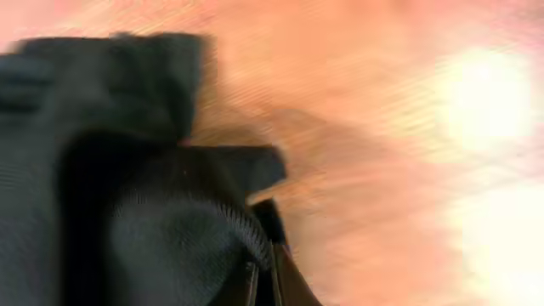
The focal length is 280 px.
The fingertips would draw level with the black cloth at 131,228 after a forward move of 4 centimeters.
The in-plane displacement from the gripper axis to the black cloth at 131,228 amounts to 7 centimeters left and 2 centimeters down.
